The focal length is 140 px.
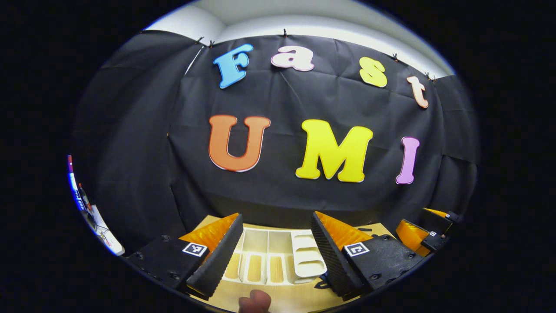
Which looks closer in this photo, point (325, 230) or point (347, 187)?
point (325, 230)

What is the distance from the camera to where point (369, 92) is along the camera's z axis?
18.84 inches

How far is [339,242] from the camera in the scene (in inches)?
2.95

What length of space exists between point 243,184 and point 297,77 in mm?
607

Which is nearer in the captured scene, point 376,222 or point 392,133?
point 392,133

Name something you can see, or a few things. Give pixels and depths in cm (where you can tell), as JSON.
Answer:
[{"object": "pale wooden table", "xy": [286, 301]}, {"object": "white plastic slotted bookshelf", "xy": [278, 261], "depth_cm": 38.2}]

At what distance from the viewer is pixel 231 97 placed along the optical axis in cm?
53.6

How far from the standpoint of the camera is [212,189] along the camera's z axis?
2.024 ft

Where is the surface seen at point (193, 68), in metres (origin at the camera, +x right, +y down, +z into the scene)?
(-0.467, -0.563, 0.499)

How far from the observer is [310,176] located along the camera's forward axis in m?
0.579

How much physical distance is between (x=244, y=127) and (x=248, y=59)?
40.5 cm

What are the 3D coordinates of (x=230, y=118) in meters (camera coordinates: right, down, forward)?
(-0.204, -0.193, 0.552)

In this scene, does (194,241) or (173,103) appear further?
(173,103)

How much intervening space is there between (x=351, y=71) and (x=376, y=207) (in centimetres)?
81.5

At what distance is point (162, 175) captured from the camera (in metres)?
0.532

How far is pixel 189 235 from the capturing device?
0.076 metres

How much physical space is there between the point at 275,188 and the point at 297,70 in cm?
62.3

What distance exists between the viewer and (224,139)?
22.42 inches
